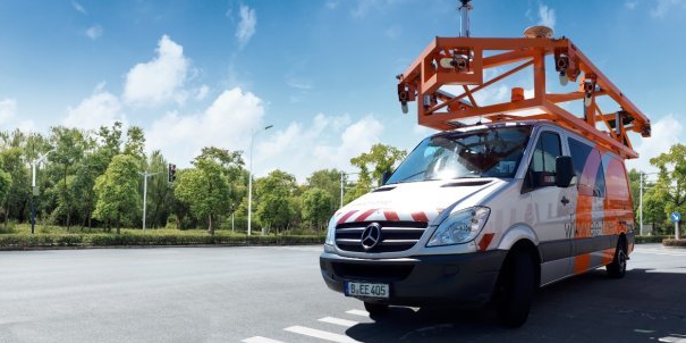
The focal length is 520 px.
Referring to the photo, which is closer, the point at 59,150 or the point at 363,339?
the point at 363,339

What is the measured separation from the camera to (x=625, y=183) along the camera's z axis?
9.82 metres

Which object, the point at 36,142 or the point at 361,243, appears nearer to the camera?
the point at 361,243

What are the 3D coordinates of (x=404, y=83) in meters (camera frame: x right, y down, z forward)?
(1.03, -1.47, 8.65)

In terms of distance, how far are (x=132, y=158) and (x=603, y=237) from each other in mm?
38215

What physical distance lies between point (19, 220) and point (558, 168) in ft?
204

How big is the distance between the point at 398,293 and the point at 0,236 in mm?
24779

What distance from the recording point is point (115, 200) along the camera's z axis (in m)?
38.8

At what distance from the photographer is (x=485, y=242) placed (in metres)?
4.81

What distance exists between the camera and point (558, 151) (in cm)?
648

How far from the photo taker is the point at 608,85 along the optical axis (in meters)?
8.56

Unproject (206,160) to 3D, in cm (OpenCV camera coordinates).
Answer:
(-1097, -87, 4237)

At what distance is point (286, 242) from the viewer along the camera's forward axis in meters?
36.4

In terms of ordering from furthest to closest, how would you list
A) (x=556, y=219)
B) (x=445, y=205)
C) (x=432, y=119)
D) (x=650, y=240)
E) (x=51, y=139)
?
(x=51, y=139), (x=650, y=240), (x=432, y=119), (x=556, y=219), (x=445, y=205)

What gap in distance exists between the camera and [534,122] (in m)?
6.18

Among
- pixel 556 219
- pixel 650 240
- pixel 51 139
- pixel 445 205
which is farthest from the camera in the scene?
pixel 51 139

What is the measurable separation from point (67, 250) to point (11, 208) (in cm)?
3591

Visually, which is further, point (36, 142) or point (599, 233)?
point (36, 142)

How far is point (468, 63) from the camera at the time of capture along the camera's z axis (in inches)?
279

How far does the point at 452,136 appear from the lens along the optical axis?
6.51 metres

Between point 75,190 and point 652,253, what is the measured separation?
152ft

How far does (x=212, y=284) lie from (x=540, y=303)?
19.3ft

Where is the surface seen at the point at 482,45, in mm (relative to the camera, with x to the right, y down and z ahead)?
(1891, -1696, 6951)
